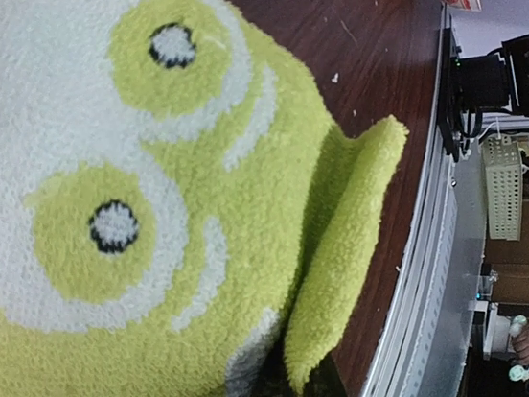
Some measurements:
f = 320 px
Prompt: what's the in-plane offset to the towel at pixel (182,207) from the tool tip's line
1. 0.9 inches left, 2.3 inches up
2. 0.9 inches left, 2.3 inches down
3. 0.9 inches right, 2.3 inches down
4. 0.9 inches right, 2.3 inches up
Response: 1. 0.9 inches left, 2.3 inches up

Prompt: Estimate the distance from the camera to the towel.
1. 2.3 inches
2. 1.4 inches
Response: 1. 2.3 inches

